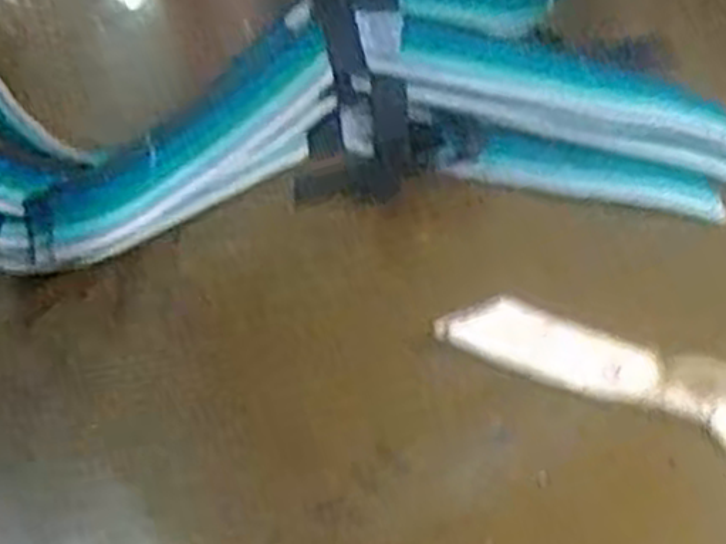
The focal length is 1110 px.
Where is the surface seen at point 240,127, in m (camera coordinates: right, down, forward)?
(-0.060, -0.072, 0.553)

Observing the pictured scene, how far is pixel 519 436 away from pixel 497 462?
14 mm

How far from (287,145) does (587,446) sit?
0.222 meters

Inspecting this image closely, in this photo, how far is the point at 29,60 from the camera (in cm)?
77.1

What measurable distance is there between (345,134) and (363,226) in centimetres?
5.8

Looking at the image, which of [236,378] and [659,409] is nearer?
[659,409]

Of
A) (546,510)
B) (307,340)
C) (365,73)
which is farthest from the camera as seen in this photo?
(365,73)

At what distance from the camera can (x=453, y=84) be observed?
1.792 ft

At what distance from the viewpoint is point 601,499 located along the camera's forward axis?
40.8 centimetres

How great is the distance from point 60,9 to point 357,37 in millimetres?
249

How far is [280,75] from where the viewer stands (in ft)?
1.841

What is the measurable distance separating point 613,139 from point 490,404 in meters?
0.154

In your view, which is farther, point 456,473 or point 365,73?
point 365,73

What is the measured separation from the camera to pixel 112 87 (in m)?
0.792

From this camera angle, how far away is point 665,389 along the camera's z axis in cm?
44.1

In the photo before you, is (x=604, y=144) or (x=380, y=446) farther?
(x=604, y=144)

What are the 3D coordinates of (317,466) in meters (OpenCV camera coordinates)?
(-0.018, 0.078, 0.454)

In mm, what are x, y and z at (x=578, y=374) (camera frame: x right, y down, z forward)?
(88, 41, 450)

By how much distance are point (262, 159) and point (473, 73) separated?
0.113 meters

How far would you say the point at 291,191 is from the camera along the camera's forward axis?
55.1 centimetres

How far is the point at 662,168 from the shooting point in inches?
20.28

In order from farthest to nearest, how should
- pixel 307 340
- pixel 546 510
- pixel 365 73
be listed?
pixel 365 73 > pixel 307 340 > pixel 546 510

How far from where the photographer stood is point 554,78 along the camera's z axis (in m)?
0.536
